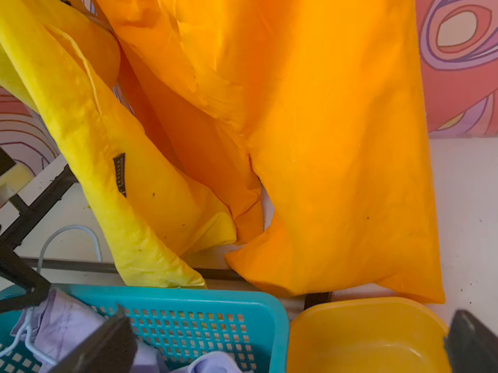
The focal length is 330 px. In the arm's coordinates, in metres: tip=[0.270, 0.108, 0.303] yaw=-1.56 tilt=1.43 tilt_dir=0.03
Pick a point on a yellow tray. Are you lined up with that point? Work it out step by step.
Yellow tray: pixel (372, 357)
Where the gripper would land if it went straight down: below the picture
Gap right in the picture ≈ 0.042 m
Gap up in the picture ≈ 0.118 m
Picture right, in the arm's axes = (cos(yaw), sin(yaw)) = (cos(-1.56), sin(-1.56)) = (0.011, -1.000)
Picture up, in the arm's axes = (-sin(yaw), cos(yaw)) = (1.000, 0.011)
Move = gap right × picture right + gap up × picture up = 0.042 × (0.011, -1.000) + 0.118 × (1.000, 0.011) = (0.118, -0.041) m
New position = tip + move = (0.270, 0.108) + (0.118, -0.041) = (0.388, 0.067) m
Distance to move = √(0.118² + (-0.041)²) = 0.125 m
Lined up (within 0.02 m)? 0.125 ≥ 0.02, so no
